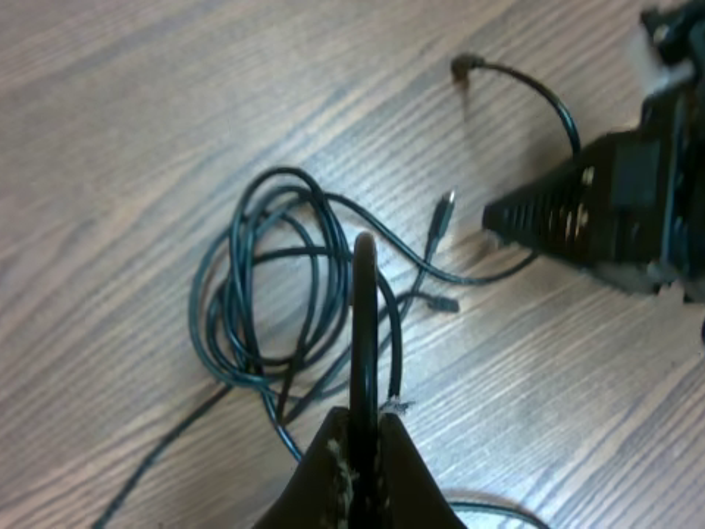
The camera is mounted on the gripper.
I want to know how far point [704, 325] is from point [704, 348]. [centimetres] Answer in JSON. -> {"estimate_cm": 1.6}
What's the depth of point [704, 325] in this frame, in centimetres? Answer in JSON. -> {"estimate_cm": 32.3}
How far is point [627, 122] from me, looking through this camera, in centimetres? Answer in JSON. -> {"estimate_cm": 33.3}
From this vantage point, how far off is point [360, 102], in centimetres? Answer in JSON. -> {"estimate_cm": 31.5}
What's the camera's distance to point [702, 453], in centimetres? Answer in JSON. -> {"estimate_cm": 31.3}
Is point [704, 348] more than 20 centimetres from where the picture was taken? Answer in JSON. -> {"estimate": true}
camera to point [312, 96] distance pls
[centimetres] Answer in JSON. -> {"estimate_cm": 31.2}
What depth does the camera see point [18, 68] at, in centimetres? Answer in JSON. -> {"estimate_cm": 29.6}
